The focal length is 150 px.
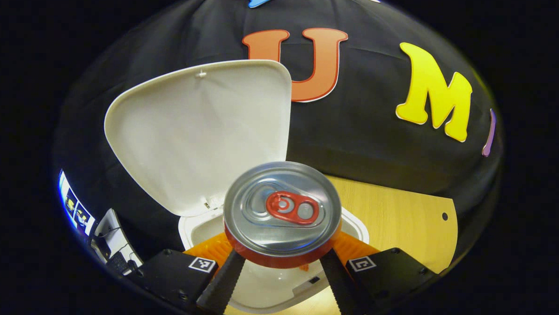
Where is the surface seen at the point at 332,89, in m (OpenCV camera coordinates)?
(0.137, -0.207, 0.344)

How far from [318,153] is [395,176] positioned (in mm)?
307

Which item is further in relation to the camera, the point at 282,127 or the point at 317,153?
the point at 317,153

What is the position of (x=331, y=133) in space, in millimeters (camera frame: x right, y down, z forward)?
(151, -80, 413)

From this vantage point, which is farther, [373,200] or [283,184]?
[373,200]

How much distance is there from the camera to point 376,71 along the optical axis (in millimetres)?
267

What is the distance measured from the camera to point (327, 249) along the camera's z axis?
7.6cm

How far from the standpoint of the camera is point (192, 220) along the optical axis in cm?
16.3

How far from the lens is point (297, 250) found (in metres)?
0.067

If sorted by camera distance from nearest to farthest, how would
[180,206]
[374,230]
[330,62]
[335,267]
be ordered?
[335,267] < [180,206] < [330,62] < [374,230]

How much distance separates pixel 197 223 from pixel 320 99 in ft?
1.356

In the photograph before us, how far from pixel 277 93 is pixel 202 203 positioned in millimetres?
188

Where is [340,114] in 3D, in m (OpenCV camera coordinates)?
(0.165, -0.136, 0.374)

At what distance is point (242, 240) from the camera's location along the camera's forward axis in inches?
2.80

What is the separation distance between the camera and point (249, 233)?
0.074m

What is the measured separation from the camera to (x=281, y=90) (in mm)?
166

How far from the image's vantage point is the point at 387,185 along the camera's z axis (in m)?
0.460

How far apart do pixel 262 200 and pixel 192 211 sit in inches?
5.79

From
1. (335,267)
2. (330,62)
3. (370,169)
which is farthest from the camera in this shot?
(370,169)

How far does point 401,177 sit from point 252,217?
566 millimetres

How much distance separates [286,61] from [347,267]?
471mm

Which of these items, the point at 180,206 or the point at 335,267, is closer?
the point at 335,267

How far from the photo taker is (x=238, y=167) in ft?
0.627
